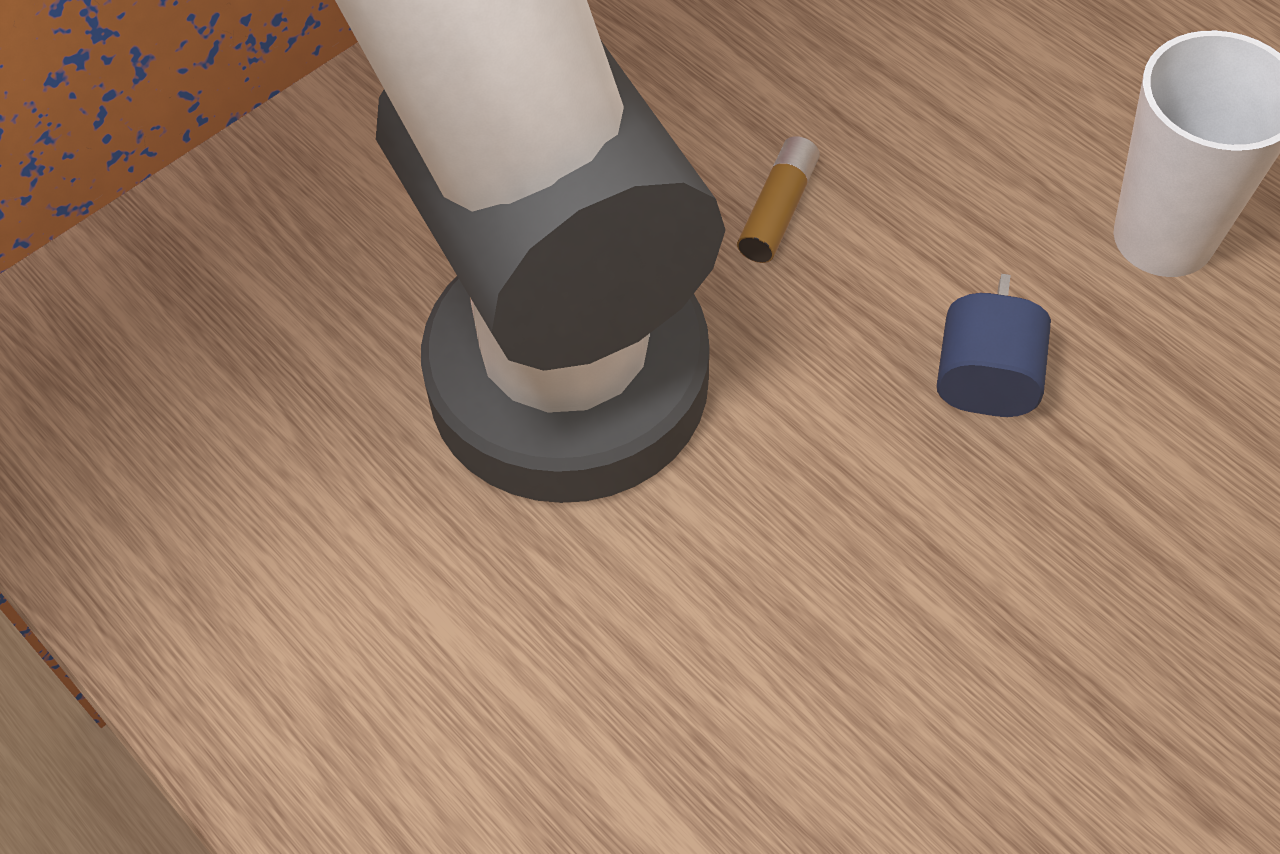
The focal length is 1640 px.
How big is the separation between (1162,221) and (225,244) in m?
0.430

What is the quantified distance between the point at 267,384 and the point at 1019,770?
14.32 inches

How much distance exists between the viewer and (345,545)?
0.694 meters

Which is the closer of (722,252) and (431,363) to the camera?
(431,363)

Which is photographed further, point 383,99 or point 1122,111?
point 1122,111

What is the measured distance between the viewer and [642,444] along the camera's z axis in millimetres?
679

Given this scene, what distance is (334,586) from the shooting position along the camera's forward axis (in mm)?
684

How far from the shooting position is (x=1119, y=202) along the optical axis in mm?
752

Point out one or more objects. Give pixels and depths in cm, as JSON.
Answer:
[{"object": "battery", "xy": [778, 200], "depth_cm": 76.1}, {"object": "cup", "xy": [1186, 170], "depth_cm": 68.5}]

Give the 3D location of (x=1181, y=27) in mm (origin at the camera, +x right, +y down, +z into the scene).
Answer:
(276, -204, 837)

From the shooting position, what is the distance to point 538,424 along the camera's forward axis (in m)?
0.682

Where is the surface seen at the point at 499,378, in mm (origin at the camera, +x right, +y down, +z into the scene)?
(-59, -20, 683)

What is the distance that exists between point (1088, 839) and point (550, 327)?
0.281m

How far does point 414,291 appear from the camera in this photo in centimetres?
76.2

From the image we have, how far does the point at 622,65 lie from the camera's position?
0.832 metres

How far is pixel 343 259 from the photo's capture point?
772 millimetres

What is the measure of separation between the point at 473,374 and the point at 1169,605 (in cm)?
30.4

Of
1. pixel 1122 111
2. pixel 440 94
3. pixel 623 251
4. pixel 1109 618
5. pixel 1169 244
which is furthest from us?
pixel 1122 111
